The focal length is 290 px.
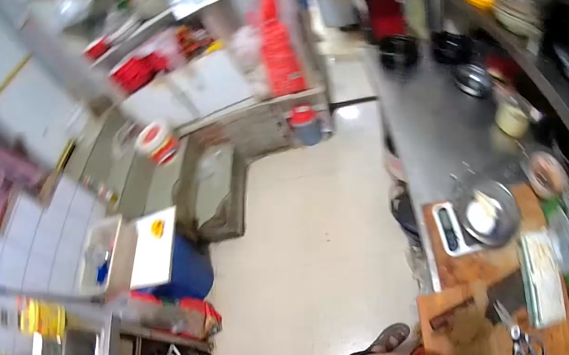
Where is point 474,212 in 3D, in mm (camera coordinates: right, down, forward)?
(444, 63, 566)

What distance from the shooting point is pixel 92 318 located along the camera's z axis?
104.6cm

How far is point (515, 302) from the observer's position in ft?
1.412

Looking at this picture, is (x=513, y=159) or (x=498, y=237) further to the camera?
(x=513, y=159)

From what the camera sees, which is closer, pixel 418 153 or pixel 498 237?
pixel 498 237

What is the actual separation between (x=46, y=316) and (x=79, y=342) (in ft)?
0.696

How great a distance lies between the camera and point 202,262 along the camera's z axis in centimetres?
167.3

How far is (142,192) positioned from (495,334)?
5.952ft

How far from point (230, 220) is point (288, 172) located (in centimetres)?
49.7

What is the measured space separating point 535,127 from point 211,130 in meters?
1.710

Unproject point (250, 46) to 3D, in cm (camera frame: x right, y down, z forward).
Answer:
(-18.1, -70.1, 140.1)

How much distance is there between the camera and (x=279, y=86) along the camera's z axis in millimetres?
1597

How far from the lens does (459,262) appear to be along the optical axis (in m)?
0.548

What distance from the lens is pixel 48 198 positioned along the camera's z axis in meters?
1.077

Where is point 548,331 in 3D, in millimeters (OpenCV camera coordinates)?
(605, 308, 365)

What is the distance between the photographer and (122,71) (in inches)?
53.52

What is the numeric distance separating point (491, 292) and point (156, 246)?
1338 millimetres

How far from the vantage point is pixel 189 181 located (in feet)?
5.745

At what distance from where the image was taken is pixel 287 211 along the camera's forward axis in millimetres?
1677

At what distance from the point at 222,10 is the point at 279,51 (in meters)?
0.383
